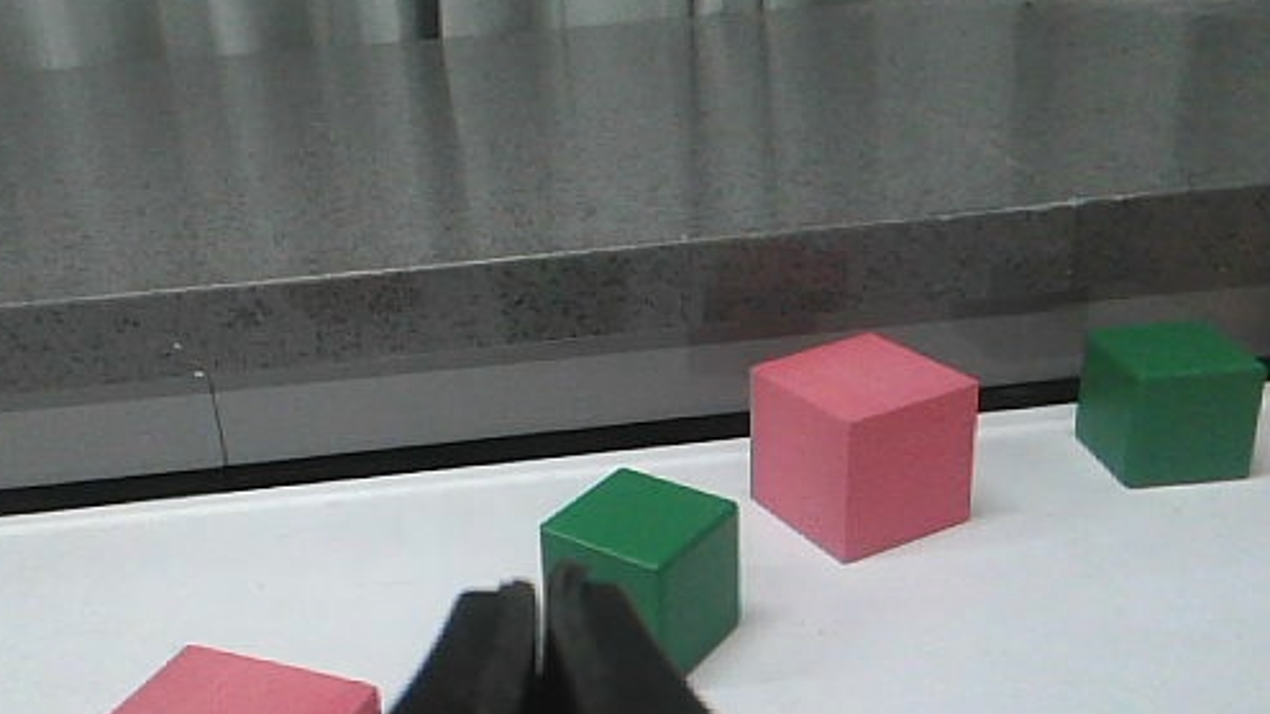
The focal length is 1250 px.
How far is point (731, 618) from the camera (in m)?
0.432
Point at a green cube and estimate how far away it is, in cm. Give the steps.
Pixel: (656, 538)
Endpoints: (581, 497), (738, 608)
Apparent size = √((738 − 581)² + (608 − 497)²) = 192 px
Actual size ≈ 6.6 cm
Distance = focal length × actual size / apparent size = 1250 × 6.6 / 192 = 43.0 cm
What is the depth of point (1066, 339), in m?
0.558
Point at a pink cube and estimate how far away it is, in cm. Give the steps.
Pixel: (861, 423)
Endpoints: (754, 446), (971, 446)
Apparent size = 971 − 754 = 217 px
Actual size ≈ 8.1 cm
Distance = focal length × actual size / apparent size = 1250 × 8.1 / 217 = 46.7 cm
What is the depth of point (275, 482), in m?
0.571
